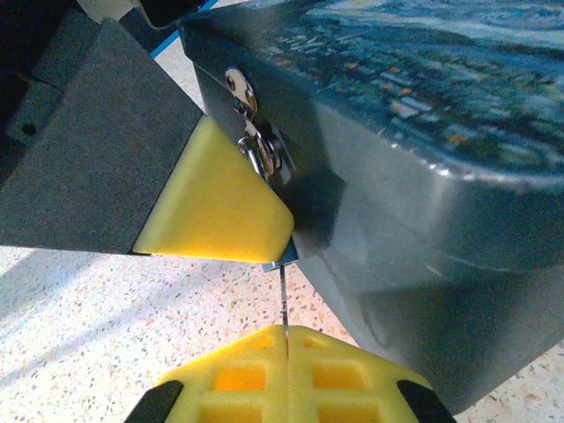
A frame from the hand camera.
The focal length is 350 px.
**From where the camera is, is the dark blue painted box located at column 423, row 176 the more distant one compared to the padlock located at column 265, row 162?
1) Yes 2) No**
2

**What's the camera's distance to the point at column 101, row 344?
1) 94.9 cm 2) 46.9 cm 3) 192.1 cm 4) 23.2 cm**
4

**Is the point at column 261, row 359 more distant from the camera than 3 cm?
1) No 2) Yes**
2

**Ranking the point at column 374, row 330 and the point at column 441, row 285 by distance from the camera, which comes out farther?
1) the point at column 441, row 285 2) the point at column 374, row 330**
2

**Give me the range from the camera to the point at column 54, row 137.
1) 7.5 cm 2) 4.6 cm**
1

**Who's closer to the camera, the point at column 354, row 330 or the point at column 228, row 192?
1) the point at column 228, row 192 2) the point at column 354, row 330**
1

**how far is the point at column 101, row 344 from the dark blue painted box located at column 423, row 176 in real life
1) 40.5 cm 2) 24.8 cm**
2

